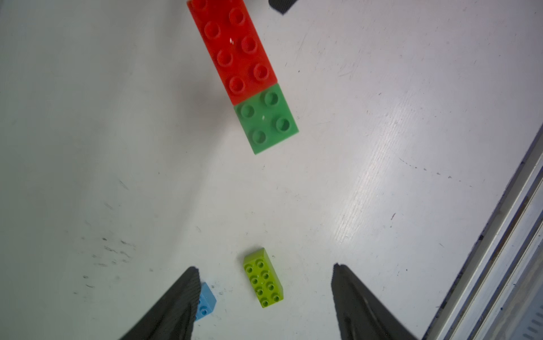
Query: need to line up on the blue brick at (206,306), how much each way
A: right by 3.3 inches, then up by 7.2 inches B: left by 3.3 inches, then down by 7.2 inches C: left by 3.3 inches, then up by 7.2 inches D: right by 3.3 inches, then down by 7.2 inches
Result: B
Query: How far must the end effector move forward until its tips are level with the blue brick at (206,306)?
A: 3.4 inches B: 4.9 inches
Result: A
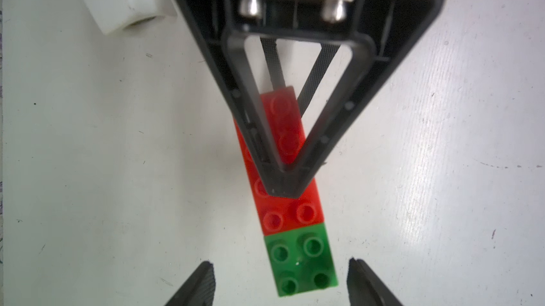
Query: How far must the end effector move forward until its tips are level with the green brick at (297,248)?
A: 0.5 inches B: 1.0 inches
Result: A
